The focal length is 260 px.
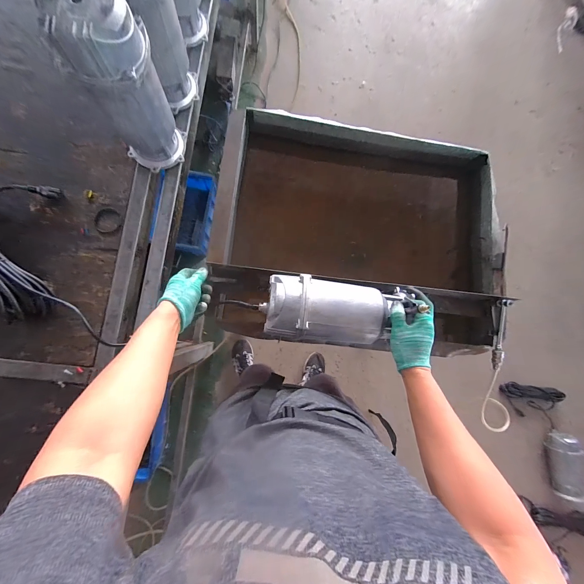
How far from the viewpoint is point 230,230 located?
25.55 inches

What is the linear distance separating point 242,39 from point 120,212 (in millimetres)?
1582

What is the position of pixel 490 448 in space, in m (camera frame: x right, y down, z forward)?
(1.193, 0.945, 1.555)

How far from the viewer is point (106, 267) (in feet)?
1.972

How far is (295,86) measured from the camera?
1.677 meters

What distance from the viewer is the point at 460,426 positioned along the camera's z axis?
1.314ft

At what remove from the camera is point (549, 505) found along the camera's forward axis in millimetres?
1447

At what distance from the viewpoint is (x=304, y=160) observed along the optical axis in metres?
0.768

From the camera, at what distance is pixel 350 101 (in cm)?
175.6

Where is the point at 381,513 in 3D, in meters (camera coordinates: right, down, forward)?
(0.082, 0.202, 0.235)

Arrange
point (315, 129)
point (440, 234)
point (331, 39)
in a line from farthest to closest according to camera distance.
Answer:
point (331, 39), point (440, 234), point (315, 129)

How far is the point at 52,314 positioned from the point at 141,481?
109.4 cm

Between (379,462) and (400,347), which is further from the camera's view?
(400,347)

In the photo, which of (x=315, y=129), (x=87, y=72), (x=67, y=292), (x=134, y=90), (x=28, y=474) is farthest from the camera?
(x=315, y=129)

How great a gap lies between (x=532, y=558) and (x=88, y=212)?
94.0 cm

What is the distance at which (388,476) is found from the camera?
298mm

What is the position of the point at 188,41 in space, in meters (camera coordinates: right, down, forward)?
(-0.274, -0.660, 0.681)

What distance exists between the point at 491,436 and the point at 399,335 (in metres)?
1.689

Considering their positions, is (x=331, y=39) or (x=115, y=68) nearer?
(x=115, y=68)

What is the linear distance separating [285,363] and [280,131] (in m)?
1.052

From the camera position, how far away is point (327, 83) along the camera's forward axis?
1.720 m

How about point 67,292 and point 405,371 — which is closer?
point 405,371

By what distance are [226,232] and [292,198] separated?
28.6 cm
